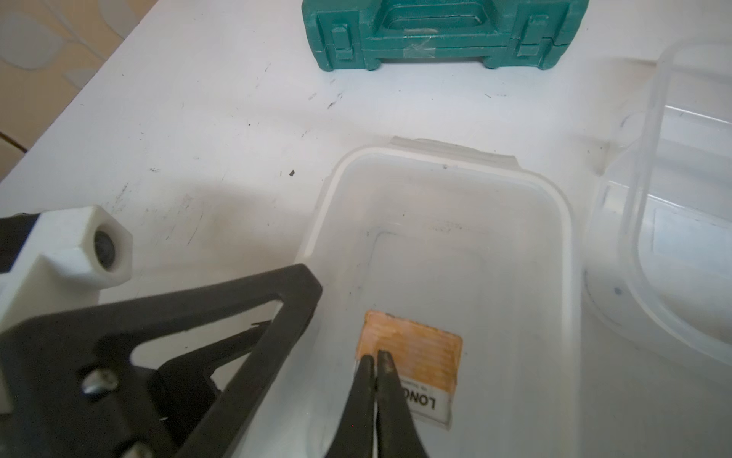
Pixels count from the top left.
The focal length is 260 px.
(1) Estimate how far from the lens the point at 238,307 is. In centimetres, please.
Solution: 9.5 centimetres
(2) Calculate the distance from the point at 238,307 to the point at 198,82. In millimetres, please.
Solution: 312 millimetres
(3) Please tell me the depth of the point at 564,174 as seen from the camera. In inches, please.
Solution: 8.2 inches
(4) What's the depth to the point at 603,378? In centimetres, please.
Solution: 15.6 centimetres
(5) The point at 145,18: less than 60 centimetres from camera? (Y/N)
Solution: Y
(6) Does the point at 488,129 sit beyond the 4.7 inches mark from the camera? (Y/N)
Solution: Y
